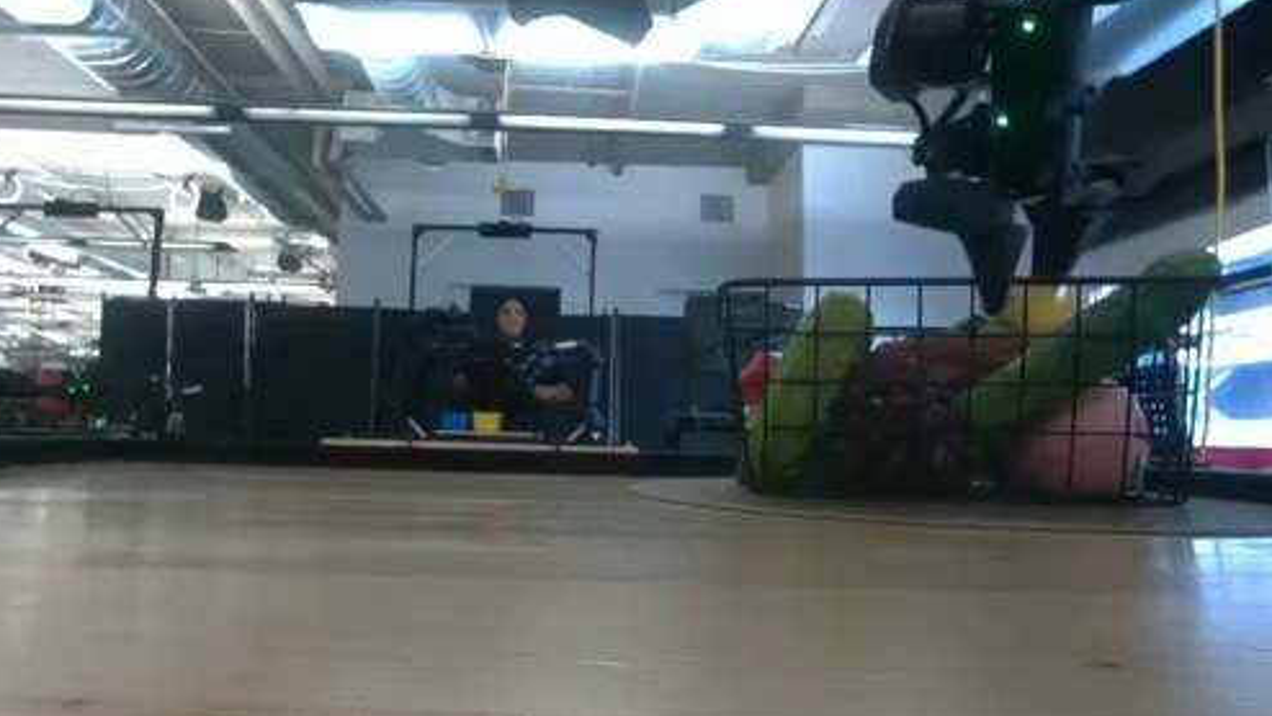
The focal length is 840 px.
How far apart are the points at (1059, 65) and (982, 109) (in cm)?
5.5
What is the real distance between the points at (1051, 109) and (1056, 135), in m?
0.019
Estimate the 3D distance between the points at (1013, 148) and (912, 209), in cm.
7.6
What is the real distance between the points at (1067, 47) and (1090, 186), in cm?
11.3
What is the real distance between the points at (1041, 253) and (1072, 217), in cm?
3.4
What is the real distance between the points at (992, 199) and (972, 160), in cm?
6.3
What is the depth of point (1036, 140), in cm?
54.3
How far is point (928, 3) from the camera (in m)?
0.578
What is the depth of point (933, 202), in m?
0.538
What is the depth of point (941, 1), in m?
0.574
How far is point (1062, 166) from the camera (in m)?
0.548
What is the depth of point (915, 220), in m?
0.556
